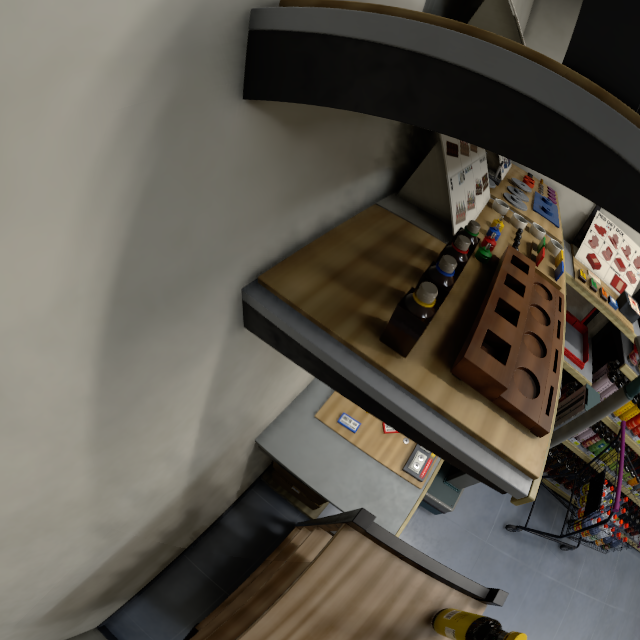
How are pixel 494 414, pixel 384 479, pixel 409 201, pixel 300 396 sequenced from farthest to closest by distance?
pixel 300 396
pixel 384 479
pixel 409 201
pixel 494 414

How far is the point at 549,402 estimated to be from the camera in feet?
1.139

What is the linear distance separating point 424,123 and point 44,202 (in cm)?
26.4

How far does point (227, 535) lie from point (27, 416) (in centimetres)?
167.8

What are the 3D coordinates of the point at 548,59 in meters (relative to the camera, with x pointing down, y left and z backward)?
(-0.155, -0.136, -0.099)

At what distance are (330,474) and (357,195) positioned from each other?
2.839 feet

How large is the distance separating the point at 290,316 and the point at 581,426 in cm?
97.9

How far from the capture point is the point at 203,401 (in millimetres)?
533

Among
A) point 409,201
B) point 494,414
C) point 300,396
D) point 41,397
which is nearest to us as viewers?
point 41,397

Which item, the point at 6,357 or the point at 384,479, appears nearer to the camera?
the point at 6,357

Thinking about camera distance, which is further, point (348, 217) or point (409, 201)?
point (409, 201)

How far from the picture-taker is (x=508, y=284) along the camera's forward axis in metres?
0.495

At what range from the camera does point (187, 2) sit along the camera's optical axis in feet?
0.403

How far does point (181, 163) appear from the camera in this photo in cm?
23.0

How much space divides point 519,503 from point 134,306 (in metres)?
0.532

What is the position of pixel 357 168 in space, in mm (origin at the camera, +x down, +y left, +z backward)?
(-265, -66, -492)

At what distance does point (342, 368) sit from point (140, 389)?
0.890 ft

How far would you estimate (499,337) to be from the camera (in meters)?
0.379

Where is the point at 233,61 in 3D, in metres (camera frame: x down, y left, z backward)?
(-0.224, 0.075, -0.194)

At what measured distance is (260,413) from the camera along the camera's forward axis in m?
0.880

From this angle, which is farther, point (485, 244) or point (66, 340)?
point (485, 244)

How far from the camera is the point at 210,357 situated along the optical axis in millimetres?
469

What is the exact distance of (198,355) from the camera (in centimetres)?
43.7
